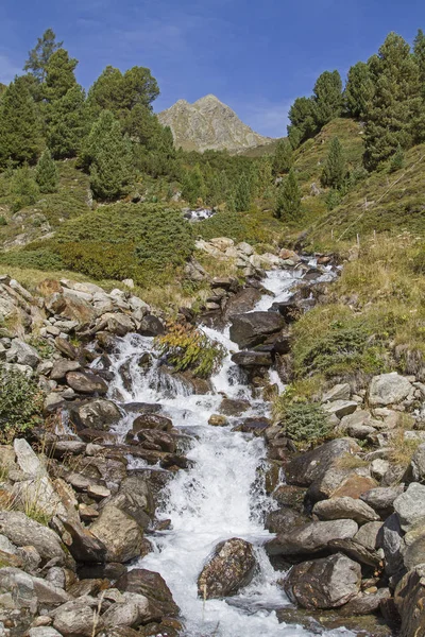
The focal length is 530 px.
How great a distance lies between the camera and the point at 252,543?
891cm

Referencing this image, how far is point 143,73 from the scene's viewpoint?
62438 mm

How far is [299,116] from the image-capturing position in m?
68.4

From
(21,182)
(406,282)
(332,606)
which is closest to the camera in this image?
(332,606)

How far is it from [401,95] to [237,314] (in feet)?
111

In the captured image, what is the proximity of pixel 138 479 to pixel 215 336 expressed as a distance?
884 centimetres

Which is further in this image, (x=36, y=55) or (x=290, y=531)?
(x=36, y=55)

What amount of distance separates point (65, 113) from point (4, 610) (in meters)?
52.7

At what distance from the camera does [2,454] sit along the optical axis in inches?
361

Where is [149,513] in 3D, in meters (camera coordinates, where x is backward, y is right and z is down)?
(-9.54, -1.13, 3.50)

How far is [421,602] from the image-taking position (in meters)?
5.66

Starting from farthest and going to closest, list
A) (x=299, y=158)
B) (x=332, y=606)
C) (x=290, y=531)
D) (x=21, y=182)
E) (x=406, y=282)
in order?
(x=299, y=158)
(x=21, y=182)
(x=406, y=282)
(x=290, y=531)
(x=332, y=606)

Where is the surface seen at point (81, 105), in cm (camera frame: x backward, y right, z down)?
(-5228, -1290, -2094)

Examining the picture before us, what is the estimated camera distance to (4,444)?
32.8 ft

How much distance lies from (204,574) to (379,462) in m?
3.46

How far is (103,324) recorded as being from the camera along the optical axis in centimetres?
1666

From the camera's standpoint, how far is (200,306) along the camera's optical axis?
20.4 m

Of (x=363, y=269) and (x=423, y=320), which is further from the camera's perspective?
(x=363, y=269)

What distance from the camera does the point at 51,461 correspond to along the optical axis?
32.8 feet

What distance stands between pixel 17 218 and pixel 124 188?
34.2 ft

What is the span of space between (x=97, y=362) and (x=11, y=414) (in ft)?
16.4

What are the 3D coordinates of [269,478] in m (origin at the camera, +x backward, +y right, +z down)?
(-10.51, 1.12, 3.16)

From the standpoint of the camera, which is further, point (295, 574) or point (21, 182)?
point (21, 182)
